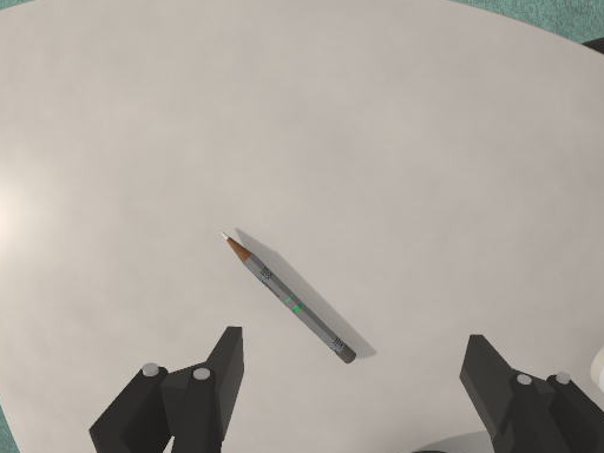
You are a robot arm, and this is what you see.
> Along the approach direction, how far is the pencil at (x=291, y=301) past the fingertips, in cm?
approximately 10.7 cm
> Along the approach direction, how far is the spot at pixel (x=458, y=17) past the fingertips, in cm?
approximately 11.7 cm
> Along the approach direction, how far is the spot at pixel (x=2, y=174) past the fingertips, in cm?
approximately 12.2 cm
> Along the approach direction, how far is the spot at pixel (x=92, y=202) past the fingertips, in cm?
approximately 12.0 cm
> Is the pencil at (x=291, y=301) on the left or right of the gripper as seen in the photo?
left
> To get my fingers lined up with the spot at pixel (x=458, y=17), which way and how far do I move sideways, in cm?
right: 7.2 cm
